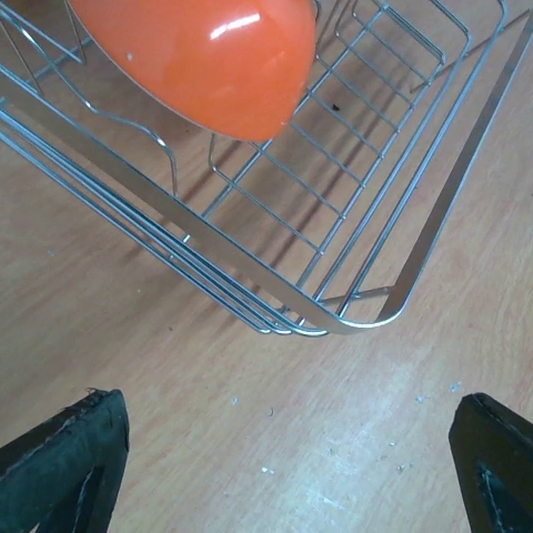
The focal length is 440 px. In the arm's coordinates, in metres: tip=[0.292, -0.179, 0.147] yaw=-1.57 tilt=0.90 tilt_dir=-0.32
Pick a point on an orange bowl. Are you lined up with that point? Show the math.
Orange bowl: at (224, 61)
Where the gripper would land, going straight down: (187, 427)
Gap right in the picture ≈ -0.016 m, after correcting for the viewing angle (in raw pixels, the point is right of the landing spot)
Gap up in the picture ≈ 0.128 m
Picture right, in the arm's axes = (cos(yaw), sin(yaw)) = (cos(-1.57), sin(-1.57)) = (0.001, -1.000)
Picture up, in the arm's axes = (-sin(yaw), cos(yaw)) = (1.000, 0.001)
Move = gap right × picture right + gap up × picture up = -0.016 × (0.001, -1.000) + 0.128 × (1.000, 0.001) = (0.128, 0.016) m
Goal = tip + move = (0.292, -0.179) + (0.128, 0.016) = (0.420, -0.163) m
Distance to move = √(0.128² + 0.016²) = 0.129 m
Lined up (within 0.02 m)? 0.129 ≥ 0.02, so no
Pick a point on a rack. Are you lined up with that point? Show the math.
Rack: at (350, 161)
Where the gripper would land, going straight down: (187, 427)
Gap right in the picture ≈ 0.097 m
Gap up in the picture ≈ 0.180 m
Picture right, in the arm's axes = (cos(yaw), sin(yaw)) = (cos(-1.57), sin(-1.57)) = (0.001, -1.000)
Picture up, in the arm's axes = (-sin(yaw), cos(yaw)) = (1.000, 0.001)
Move = gap right × picture right + gap up × picture up = 0.097 × (0.001, -1.000) + 0.180 × (1.000, 0.001) = (0.180, -0.097) m
Goal = tip + move = (0.292, -0.179) + (0.180, -0.097) = (0.472, -0.276) m
Distance to move = √(0.180² + (-0.097)²) = 0.204 m
Lined up (within 0.02 m)? 0.204 ≥ 0.02, so no
